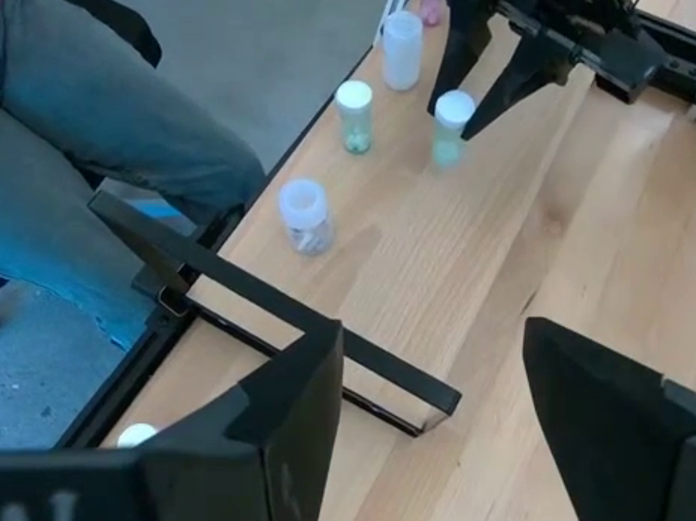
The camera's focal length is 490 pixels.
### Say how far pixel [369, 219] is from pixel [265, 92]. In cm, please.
~131.0 cm

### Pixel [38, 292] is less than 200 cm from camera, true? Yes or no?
Yes

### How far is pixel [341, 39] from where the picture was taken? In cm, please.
~163.1 cm

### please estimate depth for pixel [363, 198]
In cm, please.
~39.8 cm

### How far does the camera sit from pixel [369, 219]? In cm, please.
~39.0 cm

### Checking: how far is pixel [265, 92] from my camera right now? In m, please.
~1.568 m

